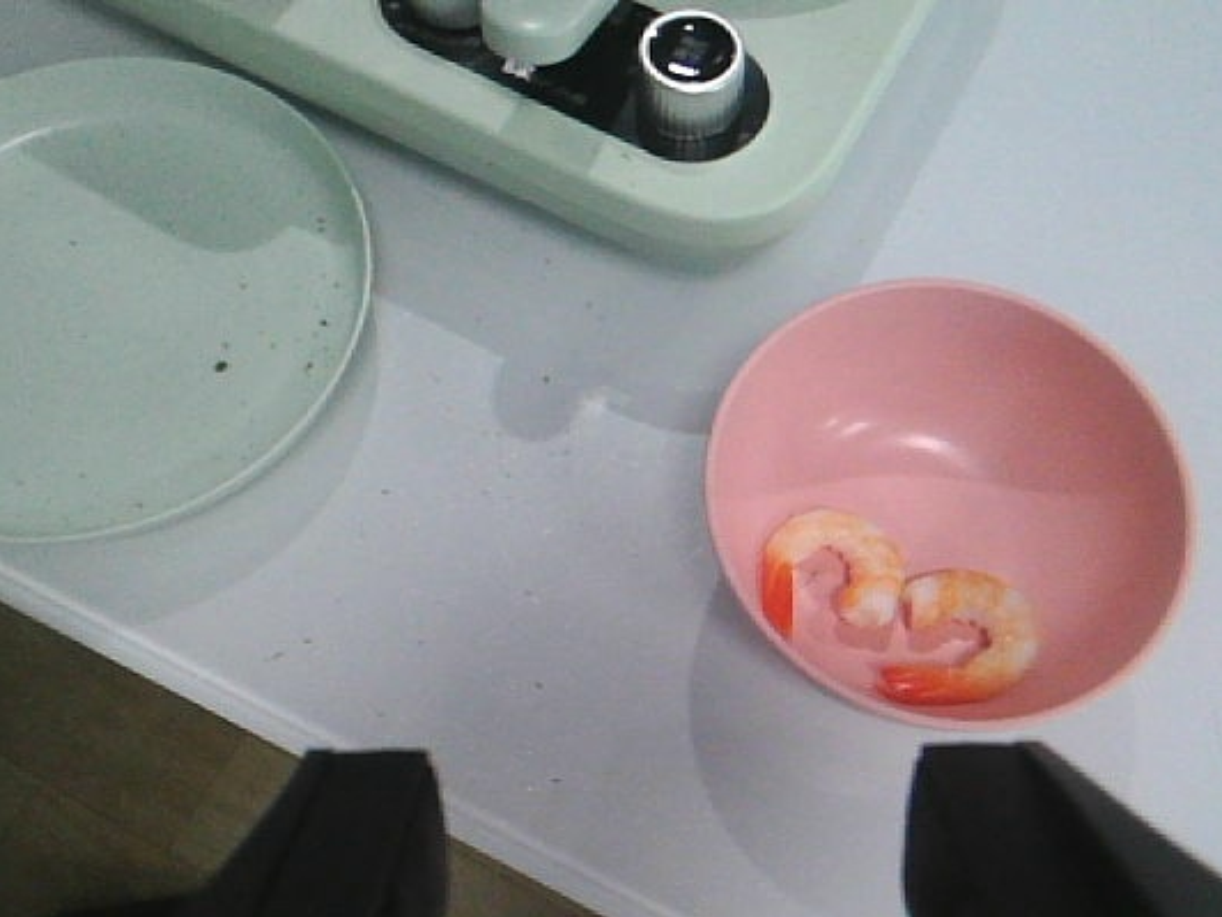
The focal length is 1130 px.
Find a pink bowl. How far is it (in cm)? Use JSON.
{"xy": [945, 412], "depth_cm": 36.3}
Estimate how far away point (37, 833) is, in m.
1.084
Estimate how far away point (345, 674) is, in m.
0.350
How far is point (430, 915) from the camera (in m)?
0.105
